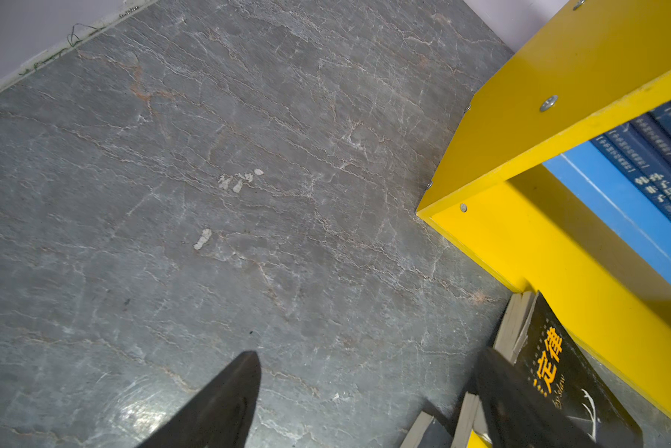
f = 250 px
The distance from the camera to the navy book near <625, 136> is fifteen centimetres.
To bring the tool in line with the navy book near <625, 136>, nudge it right.
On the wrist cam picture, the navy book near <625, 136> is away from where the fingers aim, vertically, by six centimetres up.
